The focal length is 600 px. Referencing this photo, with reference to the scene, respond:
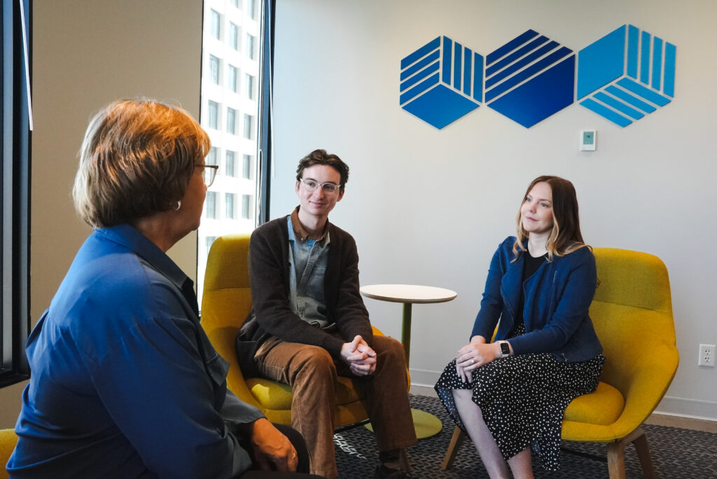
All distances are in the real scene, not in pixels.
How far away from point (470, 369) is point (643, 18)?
2287 mm

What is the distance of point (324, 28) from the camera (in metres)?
3.87

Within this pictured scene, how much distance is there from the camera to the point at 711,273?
324 centimetres

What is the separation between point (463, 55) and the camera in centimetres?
361

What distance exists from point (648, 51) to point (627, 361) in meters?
1.79

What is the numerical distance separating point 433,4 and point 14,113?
2.46m

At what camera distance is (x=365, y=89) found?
379cm

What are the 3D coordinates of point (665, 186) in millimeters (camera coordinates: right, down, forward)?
(1675, -288, 3297)

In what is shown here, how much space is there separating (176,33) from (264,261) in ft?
4.48

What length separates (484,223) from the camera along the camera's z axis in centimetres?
360

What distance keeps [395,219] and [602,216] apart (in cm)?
120

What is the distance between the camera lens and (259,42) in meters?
3.98

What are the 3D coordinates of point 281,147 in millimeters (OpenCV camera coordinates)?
(-513, -610, 4004)

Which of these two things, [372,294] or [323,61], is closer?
[372,294]

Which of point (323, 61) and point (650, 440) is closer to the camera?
point (650, 440)

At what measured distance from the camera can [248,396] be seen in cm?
219

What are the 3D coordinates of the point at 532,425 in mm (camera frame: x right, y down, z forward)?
(623, 665, 2162)

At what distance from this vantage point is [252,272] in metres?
2.38

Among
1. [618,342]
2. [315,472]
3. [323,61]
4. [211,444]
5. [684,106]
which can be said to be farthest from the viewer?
[323,61]

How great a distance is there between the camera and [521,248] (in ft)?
8.35

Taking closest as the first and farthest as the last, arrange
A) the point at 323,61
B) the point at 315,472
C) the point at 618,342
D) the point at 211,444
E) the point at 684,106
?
1. the point at 211,444
2. the point at 315,472
3. the point at 618,342
4. the point at 684,106
5. the point at 323,61

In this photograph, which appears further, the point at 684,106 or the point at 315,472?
the point at 684,106

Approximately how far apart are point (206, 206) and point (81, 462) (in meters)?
2.58
